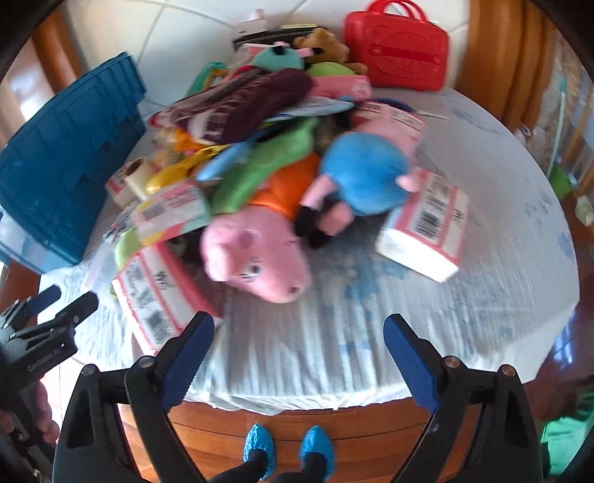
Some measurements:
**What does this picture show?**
A pile of plush toys and labelled packages sits on a cloth-covered table, with black robotic arms or grippers reaching in from the near side.

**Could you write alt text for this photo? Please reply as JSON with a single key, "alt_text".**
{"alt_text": "Plush toys and labelled parcels heaped on a covered table, with black gripper arms in the foreground"}

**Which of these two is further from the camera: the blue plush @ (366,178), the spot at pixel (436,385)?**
The blue plush @ (366,178)

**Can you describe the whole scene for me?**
A table with a pale, patterned cover holds a heap of colourful soft toys mixed with packages bearing printed labels. A blue plastic bin is at the left and a red case with a handle is at the back. Black mechanical arms frame the near side, and someone's feet in blue coverings are visible on the wooden floor below.

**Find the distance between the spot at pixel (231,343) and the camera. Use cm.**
22.4 centimeters

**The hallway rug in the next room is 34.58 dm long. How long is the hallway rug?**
The hallway rug is 34.58 dm long.

